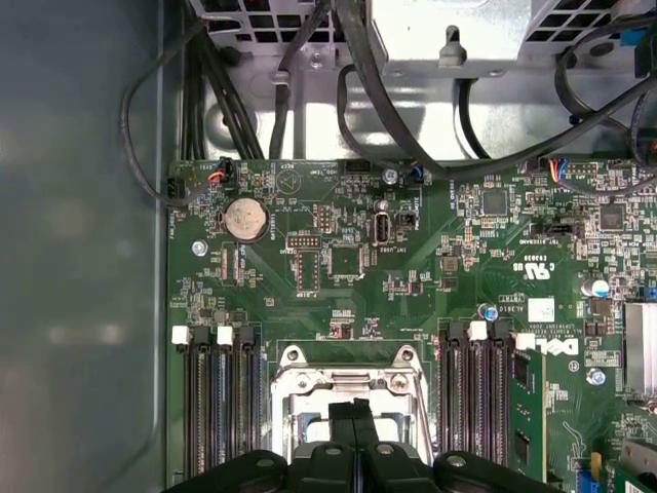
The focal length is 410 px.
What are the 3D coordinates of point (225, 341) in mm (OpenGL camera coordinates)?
(-46, -41, -184)

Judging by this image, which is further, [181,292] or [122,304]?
[181,292]

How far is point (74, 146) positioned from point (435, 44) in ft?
0.388

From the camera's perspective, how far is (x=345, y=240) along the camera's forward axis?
0.201m

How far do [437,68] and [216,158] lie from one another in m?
0.134

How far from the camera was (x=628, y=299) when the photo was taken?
19.9 centimetres

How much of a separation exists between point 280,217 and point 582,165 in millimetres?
153

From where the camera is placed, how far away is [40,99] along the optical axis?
0.373 feet

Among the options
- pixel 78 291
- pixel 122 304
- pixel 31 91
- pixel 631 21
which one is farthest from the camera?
pixel 631 21

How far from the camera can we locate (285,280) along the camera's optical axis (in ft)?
0.660

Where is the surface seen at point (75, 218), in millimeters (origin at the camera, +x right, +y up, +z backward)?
(-82, 11, -132)

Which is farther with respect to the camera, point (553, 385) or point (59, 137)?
point (553, 385)

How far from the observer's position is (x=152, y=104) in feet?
0.622

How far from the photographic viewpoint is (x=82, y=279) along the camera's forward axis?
13.7 centimetres

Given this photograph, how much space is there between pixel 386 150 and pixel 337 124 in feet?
0.097

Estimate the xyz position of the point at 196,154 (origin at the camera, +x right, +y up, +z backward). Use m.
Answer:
(-0.069, 0.051, -0.216)

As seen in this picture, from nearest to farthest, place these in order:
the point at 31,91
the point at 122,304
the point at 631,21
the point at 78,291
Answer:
the point at 31,91 → the point at 78,291 → the point at 122,304 → the point at 631,21

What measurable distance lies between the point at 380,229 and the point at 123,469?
14.9 centimetres

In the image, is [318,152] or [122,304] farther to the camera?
[318,152]

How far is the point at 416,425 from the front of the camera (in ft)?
0.639

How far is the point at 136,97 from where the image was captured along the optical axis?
17.3 centimetres

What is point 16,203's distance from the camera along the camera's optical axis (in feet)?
0.346

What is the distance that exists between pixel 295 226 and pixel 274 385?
0.078 meters
